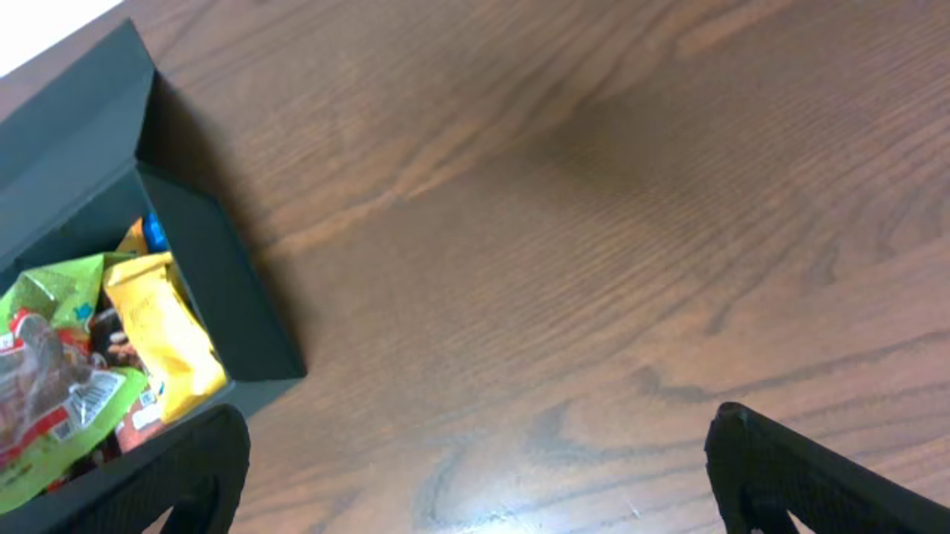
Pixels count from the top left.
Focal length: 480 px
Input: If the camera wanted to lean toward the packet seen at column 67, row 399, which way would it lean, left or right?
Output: Left
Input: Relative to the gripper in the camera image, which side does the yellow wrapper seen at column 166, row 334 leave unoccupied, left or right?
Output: Right
